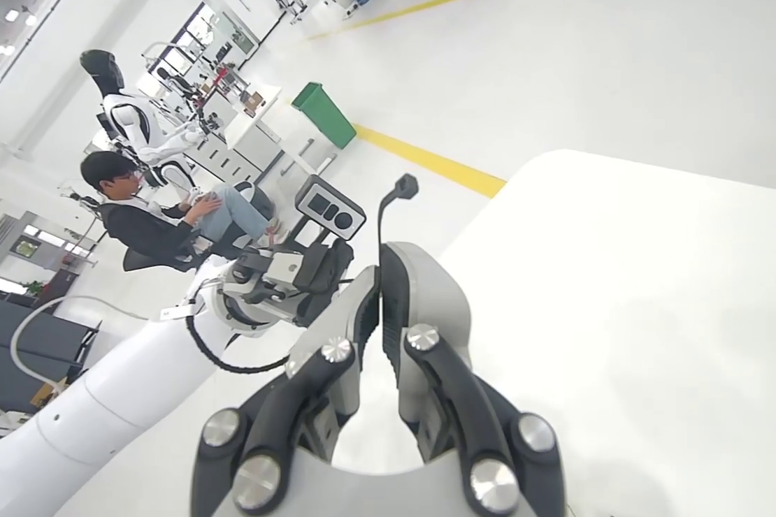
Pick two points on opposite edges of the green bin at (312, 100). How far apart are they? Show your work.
True span ~ 50.6 cm
Edges: (302, 91), (352, 138)
Apparent span = sqrt((352 - 302)**2 + (138 - 91)**2) = 69 px
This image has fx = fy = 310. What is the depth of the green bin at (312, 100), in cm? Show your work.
Depth = focal length * true span / apparent span = 310 * 50.6 / 69 = 227.3 cm
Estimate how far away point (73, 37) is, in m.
5.037
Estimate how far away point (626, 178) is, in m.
0.372
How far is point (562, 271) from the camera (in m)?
0.362
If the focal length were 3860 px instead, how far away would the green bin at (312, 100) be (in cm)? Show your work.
Depth = focal length * true span / apparent span = 3860 * 50.6 / 69 = 2830.7 cm
